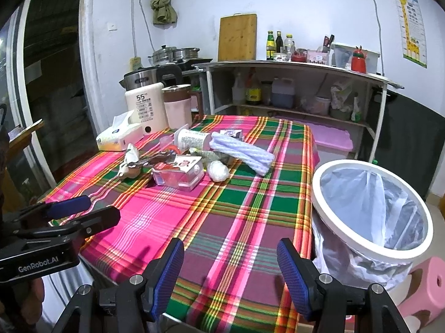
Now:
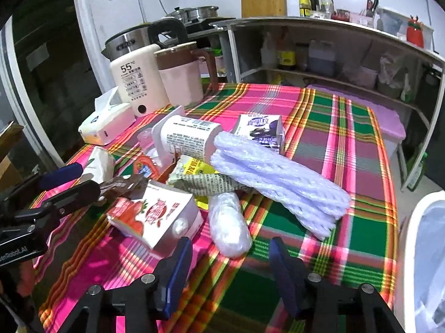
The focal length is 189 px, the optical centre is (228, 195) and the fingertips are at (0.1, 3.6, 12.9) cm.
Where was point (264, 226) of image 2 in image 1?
[235, 175]
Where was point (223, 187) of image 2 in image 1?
[214, 156]
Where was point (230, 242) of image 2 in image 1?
[220, 174]
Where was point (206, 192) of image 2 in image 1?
[206, 160]
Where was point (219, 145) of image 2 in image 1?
[213, 136]
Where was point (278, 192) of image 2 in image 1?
[239, 154]
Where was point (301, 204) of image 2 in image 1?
[250, 159]
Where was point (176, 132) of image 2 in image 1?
[187, 136]
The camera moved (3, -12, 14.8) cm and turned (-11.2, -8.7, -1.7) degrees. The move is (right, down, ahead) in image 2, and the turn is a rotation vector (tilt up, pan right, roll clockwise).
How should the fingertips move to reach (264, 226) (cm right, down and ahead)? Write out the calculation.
In image 1: (235, 175)
Lens distortion: small
With the camera's turn undone = (235, 175) rotated by (11.2, 8.7, 1.7) degrees = (266, 136)
Shift in y = 136 − 226 = -90 px
Pixels from centre = 136 − 195 = -59 px
Depth = (focal length × move down − pixels from centre × move ahead) ÷ shift = (189 × (-12) − (-59) × 14.8) ÷ (-90) = (-2268 − (-873.2)) ÷ (-90) = -1394.8 ÷ (-90) = 15.5 cm
Right of the camera = (x − centre x) × depth ÷ focal length = (264 − 228) × 15.5 ÷ 189 = 3.0 cm
Down from the camera = (y − centre y) × depth ÷ focal length = (226 − 195) × 15.5 ÷ 189 = 2.5 cm
From the fingertips = (right, down, depth) − fingertips = (3.0, 2.5, 15.5) − (0.1, 3.6, 12.9) = (2.9, -1.1, 2.6) cm
Between the fingers? no
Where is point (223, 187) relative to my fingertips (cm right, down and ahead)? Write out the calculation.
In image 1: (214, 156)
Lens distortion: small
With the camera's turn undone = (214, 156) rotated by (11.2, 8.7, 1.7) degrees = (245, 115)
Shift in y = 115 − 187 = -72 px
Pixels from centre = 115 − 195 = -80 px
Depth = (focal length × move down − pixels from centre × move ahead) ÷ shift = (189 × (-12) − (-80) × 14.8) ÷ (-72) = (-2268 − (-1184)) ÷ (-72) = -1084 ÷ (-72) = 15.1 cm
Right of the camera = (x − centre x) × depth ÷ focal length = (223 − 228) × 15.1 ÷ 189 = -0.4 cm
Down from the camera = (y − centre y) × depth ÷ focal length = (187 − 195) × 15.1 ÷ 189 = -0.6 cm
From the fingertips = (right, down, depth) − fingertips = (-0.4, -0.6, 15.1) − (0.1, 3.6, 12.9) = (-0.5, -4.2, 2.2) cm
Between the fingers? no
